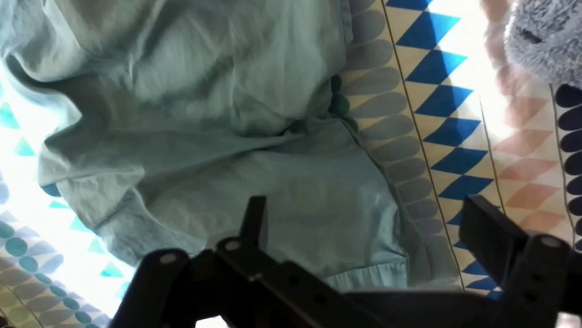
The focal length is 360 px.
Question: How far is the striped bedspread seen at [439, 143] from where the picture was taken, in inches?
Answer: 10.2 in.

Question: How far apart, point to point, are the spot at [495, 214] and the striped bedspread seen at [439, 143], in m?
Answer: 0.131 m.

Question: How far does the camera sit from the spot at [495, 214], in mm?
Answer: 137 mm.

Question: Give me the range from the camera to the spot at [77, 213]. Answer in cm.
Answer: 25.7 cm.

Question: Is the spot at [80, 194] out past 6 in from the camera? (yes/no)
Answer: Yes.

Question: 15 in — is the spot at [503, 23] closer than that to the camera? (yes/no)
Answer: Yes.

